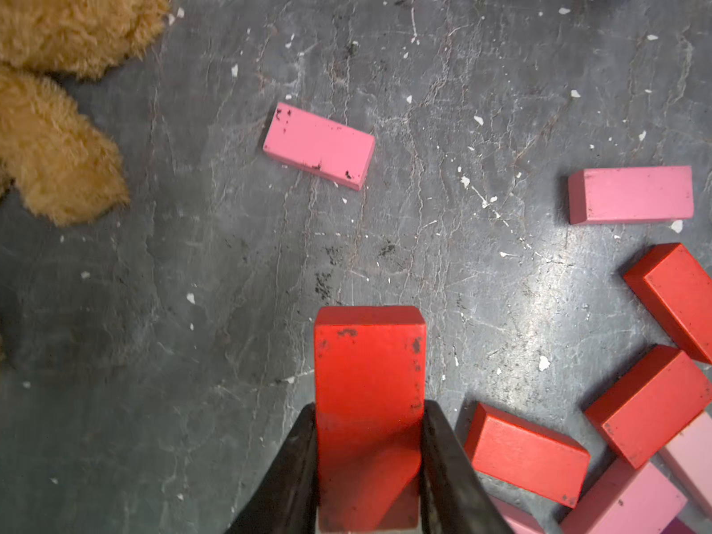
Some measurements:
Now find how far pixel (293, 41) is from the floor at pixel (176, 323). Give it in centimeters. That's roughly 18.0 centimeters.
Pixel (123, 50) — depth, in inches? That's 7.2 inches.
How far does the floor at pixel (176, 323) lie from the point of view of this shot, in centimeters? The camera is 19.2 centimeters from the floor at pixel (176, 323).
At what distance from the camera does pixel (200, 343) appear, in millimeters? I'd estimate 191 millimeters.
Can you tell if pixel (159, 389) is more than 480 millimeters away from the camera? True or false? False.
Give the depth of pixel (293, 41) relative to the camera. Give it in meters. The camera is 0.186 meters from pixel (293, 41).
